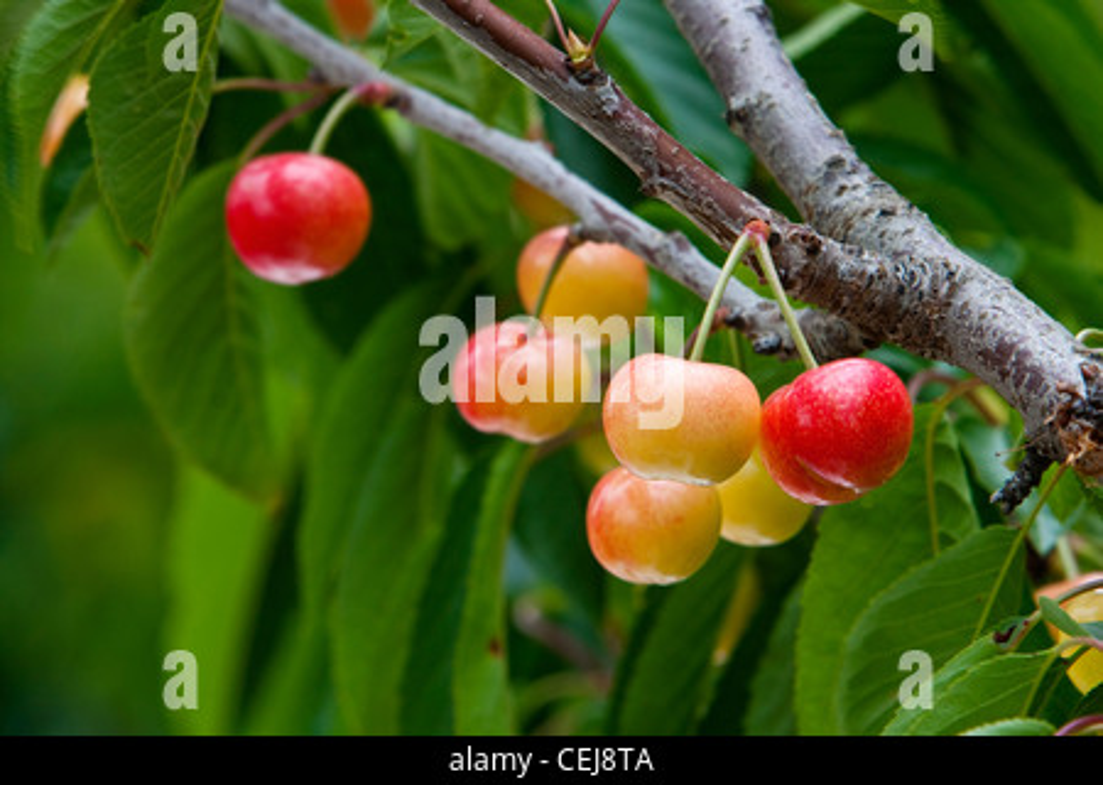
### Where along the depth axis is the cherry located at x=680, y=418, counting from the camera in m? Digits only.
0.295

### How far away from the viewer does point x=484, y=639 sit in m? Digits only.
0.421

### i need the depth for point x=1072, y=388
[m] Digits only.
0.275

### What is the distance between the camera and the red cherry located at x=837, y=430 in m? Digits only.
0.290

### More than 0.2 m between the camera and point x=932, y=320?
yes

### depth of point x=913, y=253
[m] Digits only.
0.298

